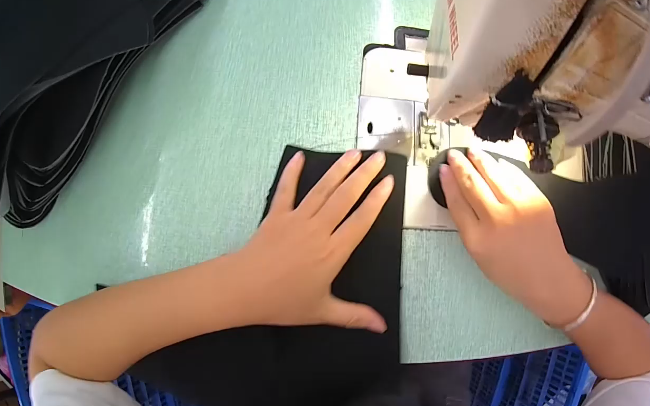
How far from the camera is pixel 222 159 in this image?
282mm

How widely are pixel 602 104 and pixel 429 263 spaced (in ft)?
0.621

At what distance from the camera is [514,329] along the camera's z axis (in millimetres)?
245

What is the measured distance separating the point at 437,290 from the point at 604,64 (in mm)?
217

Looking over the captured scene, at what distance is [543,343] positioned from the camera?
240mm

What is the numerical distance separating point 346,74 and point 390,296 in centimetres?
20.6

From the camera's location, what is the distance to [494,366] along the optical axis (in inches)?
27.88

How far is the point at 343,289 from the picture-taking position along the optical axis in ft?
0.803

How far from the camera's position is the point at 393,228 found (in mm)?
258

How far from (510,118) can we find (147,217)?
0.300 m

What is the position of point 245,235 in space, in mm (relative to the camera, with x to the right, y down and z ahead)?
(-68, 27, 269)

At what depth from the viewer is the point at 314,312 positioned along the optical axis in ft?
0.744

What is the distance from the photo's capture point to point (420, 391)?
36.6 cm

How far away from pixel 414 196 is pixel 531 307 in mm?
134

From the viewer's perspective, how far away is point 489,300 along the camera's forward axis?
25.2cm

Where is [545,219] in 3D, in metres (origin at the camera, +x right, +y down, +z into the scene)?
(0.151, 0.012, 0.186)

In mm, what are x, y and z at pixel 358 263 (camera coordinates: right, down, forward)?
(26, 47, 249)
